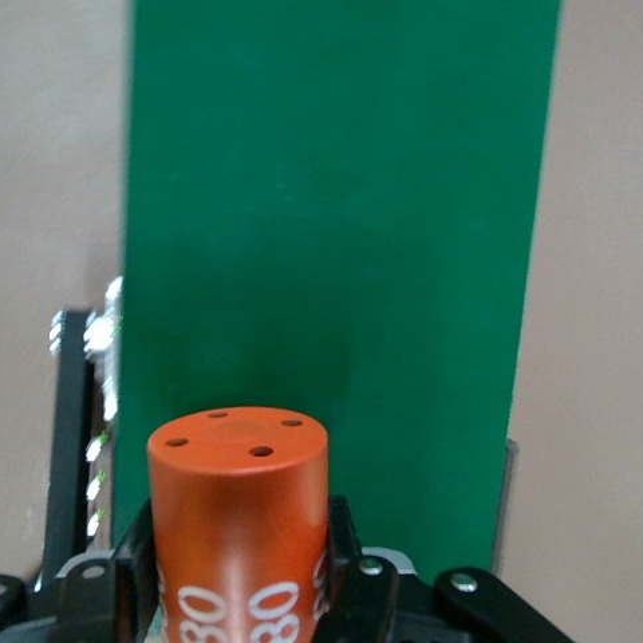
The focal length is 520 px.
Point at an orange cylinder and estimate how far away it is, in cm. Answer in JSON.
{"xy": [239, 474], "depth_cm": 11.2}
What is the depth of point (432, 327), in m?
0.188
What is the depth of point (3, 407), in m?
0.236
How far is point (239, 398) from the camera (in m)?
0.182
